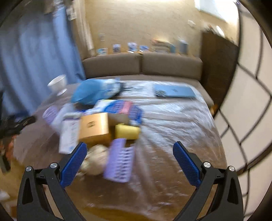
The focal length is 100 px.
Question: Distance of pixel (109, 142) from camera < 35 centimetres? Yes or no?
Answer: Yes

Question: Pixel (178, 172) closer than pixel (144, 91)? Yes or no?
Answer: Yes

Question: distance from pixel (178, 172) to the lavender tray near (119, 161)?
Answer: Roughly 11.1 centimetres

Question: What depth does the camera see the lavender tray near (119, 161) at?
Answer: Roughly 18.0 centimetres

